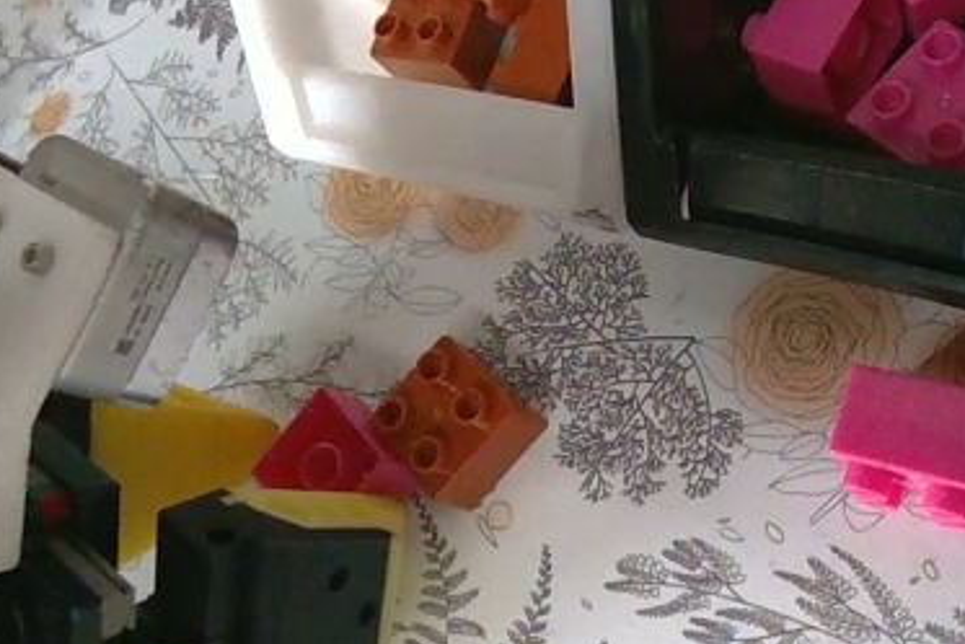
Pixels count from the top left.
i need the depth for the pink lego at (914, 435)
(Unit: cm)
19.5 centimetres
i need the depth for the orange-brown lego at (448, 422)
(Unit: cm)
25.5 centimetres
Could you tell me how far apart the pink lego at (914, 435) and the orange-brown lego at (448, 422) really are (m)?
0.114 metres
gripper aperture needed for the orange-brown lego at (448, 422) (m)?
0.036 metres
